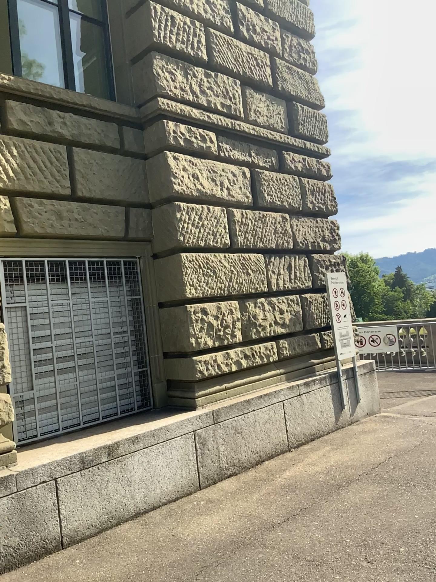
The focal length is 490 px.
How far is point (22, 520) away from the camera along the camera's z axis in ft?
10.5

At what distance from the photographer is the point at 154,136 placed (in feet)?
15.8

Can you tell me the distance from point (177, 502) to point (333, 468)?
1.46 metres

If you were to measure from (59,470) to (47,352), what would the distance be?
1127 mm

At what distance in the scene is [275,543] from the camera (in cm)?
316

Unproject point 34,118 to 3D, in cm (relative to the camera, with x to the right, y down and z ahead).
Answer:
(-156, -142, 415)

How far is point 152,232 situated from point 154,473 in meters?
2.24

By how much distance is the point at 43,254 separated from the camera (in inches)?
165

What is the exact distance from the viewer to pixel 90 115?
4.50m

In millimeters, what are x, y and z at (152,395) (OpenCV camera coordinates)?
(-658, 1123, 4918)

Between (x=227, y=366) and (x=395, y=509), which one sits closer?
(x=395, y=509)

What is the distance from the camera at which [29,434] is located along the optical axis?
3982mm

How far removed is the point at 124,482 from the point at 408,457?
2.63 m

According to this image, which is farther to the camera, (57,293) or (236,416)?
(236,416)

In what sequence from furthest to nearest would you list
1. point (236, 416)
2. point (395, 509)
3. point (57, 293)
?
point (236, 416) → point (57, 293) → point (395, 509)

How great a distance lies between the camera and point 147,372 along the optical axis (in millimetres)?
4949

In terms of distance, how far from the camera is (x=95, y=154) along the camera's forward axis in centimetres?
452

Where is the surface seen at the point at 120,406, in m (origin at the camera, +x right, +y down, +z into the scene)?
(-0.94, 1.19, 4.71)

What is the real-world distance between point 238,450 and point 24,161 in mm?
3253

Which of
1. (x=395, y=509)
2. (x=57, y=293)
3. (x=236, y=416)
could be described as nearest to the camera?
(x=395, y=509)

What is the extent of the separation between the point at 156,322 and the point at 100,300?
0.61m

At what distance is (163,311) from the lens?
484 centimetres
